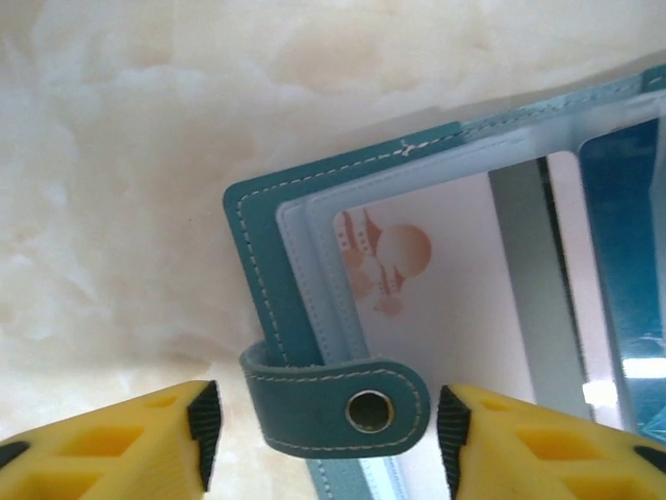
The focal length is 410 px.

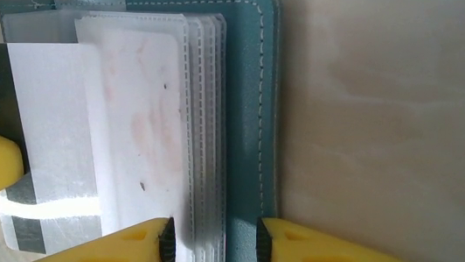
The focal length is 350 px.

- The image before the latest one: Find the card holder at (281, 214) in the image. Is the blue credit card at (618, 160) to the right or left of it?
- right
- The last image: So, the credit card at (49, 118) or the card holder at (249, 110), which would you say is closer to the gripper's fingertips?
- the card holder
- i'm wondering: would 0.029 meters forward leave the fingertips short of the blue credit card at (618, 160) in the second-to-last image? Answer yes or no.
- no
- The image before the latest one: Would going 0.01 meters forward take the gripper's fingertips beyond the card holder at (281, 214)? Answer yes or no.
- no
